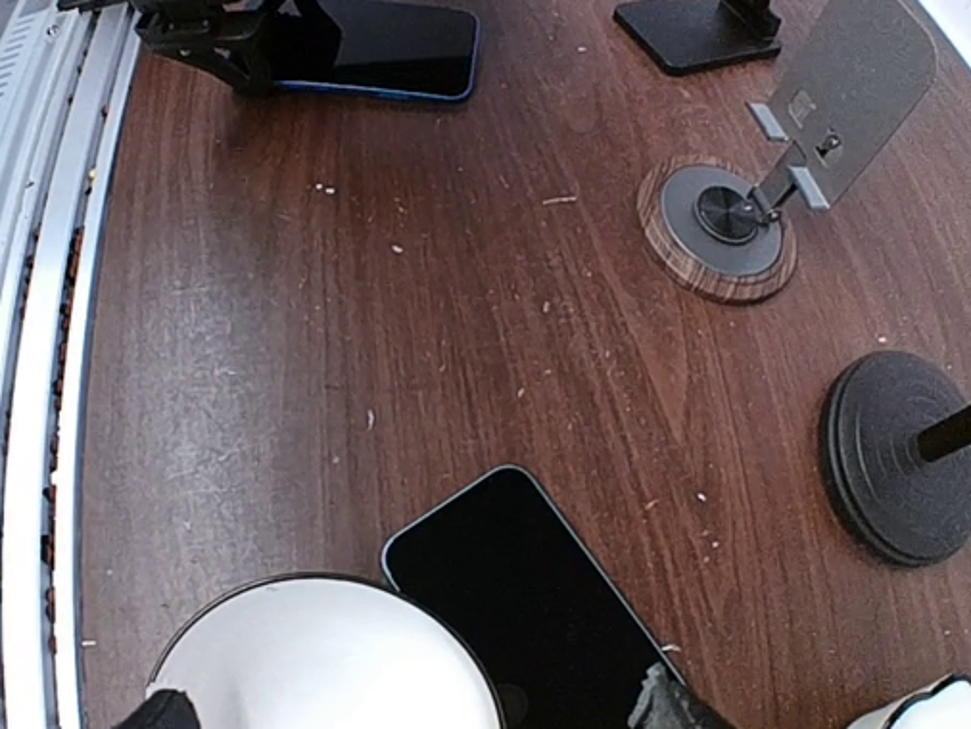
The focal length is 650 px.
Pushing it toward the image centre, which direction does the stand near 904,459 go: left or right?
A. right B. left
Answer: B
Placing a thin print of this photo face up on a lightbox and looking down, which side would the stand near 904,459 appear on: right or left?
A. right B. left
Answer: A
